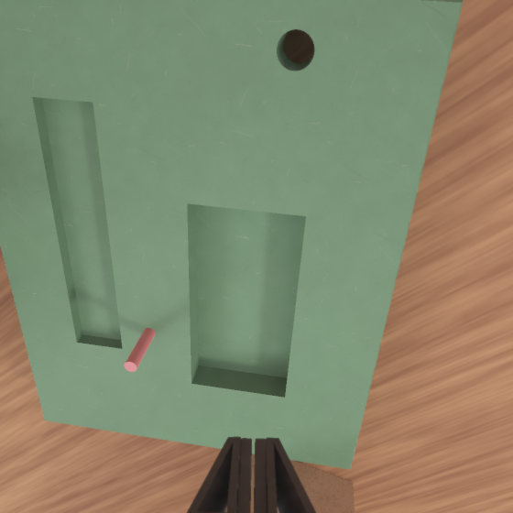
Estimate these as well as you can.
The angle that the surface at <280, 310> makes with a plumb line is 90 degrees.
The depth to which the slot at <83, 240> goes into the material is 0.5 cm.
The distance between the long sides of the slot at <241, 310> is 3.8 cm.
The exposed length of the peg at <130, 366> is 1.9 cm.
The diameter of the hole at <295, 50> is 1.0 cm.
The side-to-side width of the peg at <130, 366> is 0.5 cm.
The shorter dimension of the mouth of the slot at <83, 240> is 1.9 cm.
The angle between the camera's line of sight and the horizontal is 60 degrees.
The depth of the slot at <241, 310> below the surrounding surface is 1.1 cm.
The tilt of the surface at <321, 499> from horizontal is 90 degrees.
